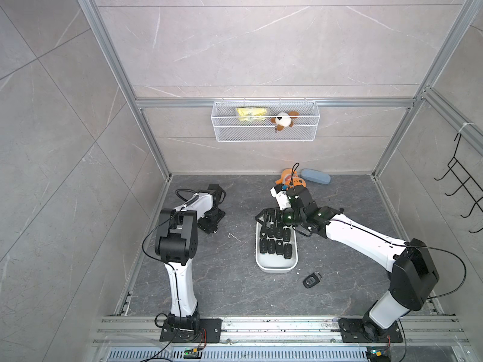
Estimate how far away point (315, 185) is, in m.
1.18
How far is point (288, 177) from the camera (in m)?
1.11
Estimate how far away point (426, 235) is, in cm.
93.6
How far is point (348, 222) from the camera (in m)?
0.57
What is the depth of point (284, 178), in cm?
111.8
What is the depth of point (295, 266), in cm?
83.5
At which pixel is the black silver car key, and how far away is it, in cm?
(310, 281), 84.6 cm
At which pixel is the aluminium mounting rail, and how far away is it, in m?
(418, 330), 0.762 m
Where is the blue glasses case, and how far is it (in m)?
(315, 176), 1.179 m
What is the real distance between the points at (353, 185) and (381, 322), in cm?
71.4
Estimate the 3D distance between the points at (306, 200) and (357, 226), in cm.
15.7
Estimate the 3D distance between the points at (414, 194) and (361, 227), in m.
0.62
